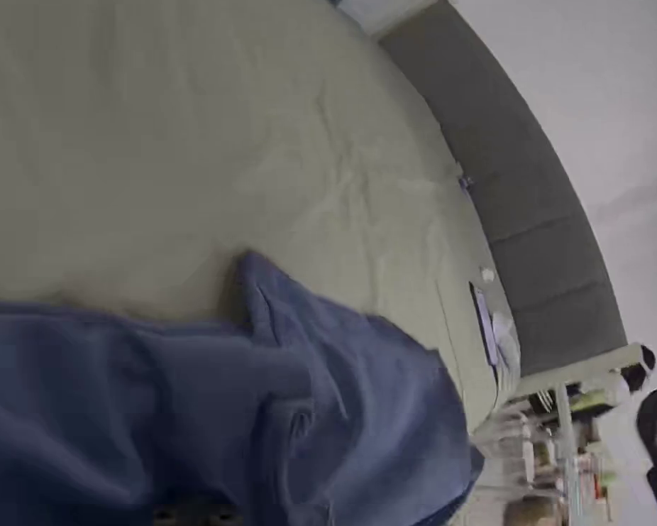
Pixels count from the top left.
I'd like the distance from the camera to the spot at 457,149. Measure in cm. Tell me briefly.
The distance from the camera to the spot at 457,149 is 107.7 cm.
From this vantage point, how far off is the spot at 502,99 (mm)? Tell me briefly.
Measured from the camera, the spot at 502,99 is 1049 mm away.
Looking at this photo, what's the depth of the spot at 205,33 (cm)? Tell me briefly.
The distance from the camera to the spot at 205,33 is 29.2 cm.
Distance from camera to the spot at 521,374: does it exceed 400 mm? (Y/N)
Y.
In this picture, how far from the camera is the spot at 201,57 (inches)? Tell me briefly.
In this image, the depth of the spot at 201,57 is roughly 10.5 in.
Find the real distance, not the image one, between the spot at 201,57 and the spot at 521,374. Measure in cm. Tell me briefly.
The distance separating the spot at 201,57 and the spot at 521,374 is roughly 97.0 cm.
